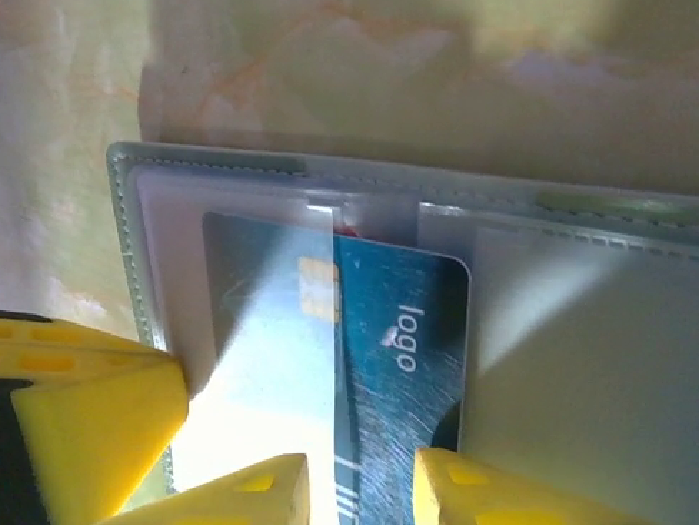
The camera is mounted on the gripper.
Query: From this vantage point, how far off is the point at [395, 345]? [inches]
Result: 3.7 in
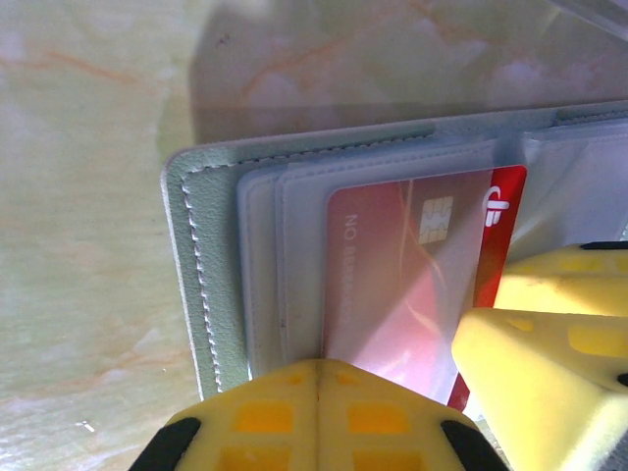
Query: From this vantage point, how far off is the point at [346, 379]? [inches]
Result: 3.1 in
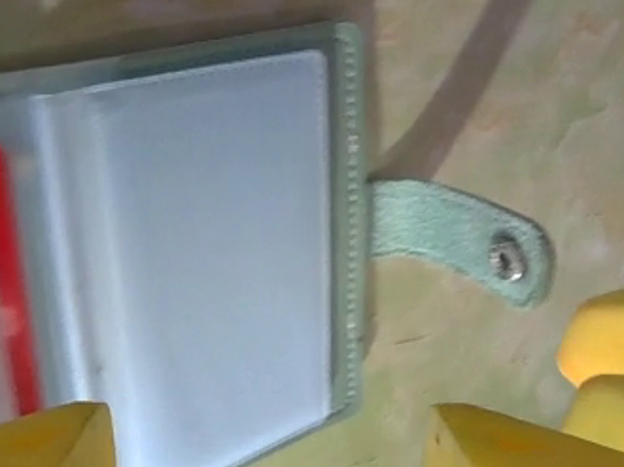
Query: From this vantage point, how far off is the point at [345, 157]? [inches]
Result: 6.8 in
